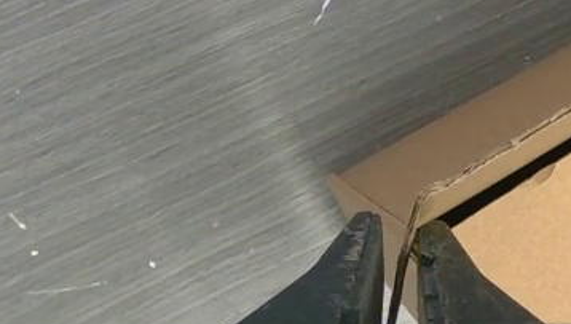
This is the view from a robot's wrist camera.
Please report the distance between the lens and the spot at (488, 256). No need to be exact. 174 mm.
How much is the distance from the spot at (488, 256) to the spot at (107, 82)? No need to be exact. 243 mm.
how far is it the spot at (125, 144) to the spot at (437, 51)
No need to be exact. 168 mm.
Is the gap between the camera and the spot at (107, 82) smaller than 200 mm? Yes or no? No.
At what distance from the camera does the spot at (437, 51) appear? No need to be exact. 363 mm.
